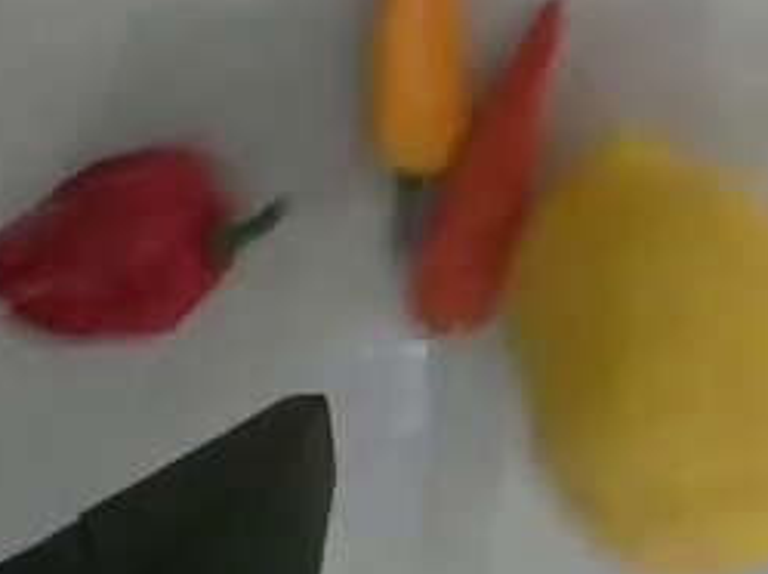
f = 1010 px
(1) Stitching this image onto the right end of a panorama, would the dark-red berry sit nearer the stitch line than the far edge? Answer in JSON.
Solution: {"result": "yes"}
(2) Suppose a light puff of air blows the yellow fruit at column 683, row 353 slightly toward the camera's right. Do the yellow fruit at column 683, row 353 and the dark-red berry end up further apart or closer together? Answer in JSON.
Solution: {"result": "further apart"}
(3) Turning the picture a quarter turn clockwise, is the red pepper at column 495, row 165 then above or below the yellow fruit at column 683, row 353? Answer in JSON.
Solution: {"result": "above"}
